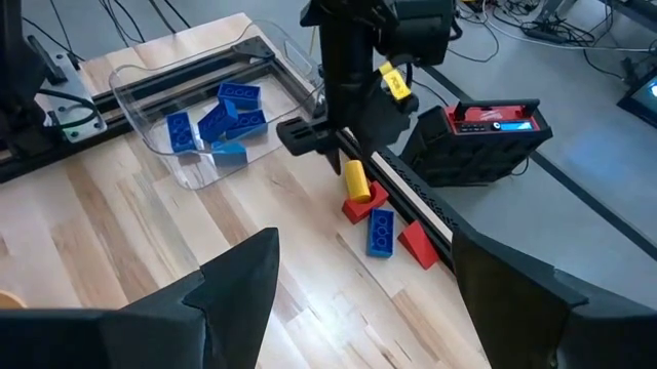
I'd like the distance from the camera to the spot at (375, 320). Reply in plain English.
Answer: Roughly 417 millimeters from the viewpoint.
Estimate how far from the lens the spot at (467, 128) is. Reply in plain English.
Answer: Roughly 1227 millimeters from the viewpoint.
How far is it from the spot at (467, 128) over to the spot at (554, 42)? Reply in plain English.
Answer: Around 1708 millimeters.
Is it the spot at (554, 42) or the spot at (308, 42) that's closer to the camera? Reply in plain English.
Answer: The spot at (308, 42), by the look of it.
What depth would a depth sensor at the camera report for the spot at (152, 309)? Reply in plain English.
Answer: Looks like 57 millimeters.
What's the camera depth reading for the spot at (134, 135)? Reply in plain English.
Answer: Depth: 502 millimeters.
Please report the distance between the lens and the spot at (387, 318). Reply in plain English.
Answer: 420 millimeters, roughly.
Roughly how far is the spot at (375, 320) from the spot at (152, 309) in the actual scene? Reply in plain English.
Answer: Somewhere around 398 millimeters.
